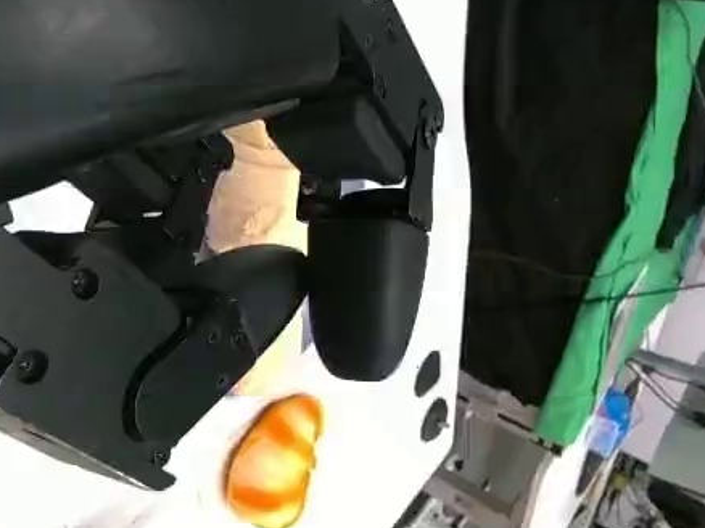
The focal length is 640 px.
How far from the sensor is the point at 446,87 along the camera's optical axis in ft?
1.886

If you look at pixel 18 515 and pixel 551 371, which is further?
pixel 551 371

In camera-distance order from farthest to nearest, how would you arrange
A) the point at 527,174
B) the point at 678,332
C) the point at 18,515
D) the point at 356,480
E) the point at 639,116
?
the point at 678,332 → the point at 527,174 → the point at 639,116 → the point at 356,480 → the point at 18,515

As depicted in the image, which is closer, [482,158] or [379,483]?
[379,483]

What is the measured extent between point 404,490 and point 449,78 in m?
0.478

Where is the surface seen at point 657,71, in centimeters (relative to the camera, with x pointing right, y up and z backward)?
(40.2, 25.5, -82.3)

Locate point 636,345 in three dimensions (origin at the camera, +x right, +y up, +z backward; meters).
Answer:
(0.603, -0.173, -1.350)

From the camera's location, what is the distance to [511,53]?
3.013 feet

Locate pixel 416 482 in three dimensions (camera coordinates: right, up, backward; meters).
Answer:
(0.078, -0.267, -0.784)

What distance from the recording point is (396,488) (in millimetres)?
734

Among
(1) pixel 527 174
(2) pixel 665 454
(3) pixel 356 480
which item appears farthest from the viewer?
(2) pixel 665 454

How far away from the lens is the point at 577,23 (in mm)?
859

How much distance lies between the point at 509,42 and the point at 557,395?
56.0cm

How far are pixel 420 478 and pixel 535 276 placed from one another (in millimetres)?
392

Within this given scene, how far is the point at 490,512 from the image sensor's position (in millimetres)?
1348

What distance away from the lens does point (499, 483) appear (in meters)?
3.049

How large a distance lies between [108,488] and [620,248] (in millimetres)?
791

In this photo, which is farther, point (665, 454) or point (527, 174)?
point (665, 454)

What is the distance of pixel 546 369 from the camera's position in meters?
1.061

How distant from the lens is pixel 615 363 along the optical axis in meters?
1.203

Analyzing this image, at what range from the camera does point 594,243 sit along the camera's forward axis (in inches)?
37.14

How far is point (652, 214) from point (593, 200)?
16.9 cm

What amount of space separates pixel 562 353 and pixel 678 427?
52.0 centimetres
